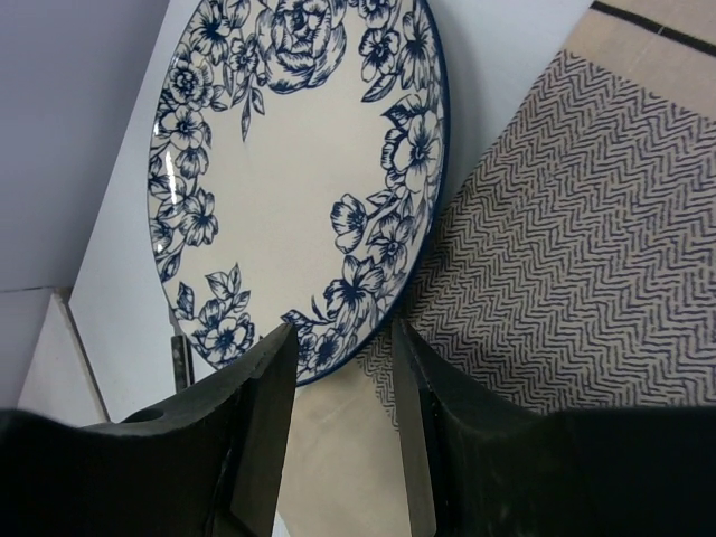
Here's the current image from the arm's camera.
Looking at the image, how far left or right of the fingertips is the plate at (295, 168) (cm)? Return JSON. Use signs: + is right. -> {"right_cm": -2.7}
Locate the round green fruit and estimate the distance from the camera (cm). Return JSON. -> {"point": null, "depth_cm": null}
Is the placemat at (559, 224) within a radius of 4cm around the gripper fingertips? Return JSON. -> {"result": false}
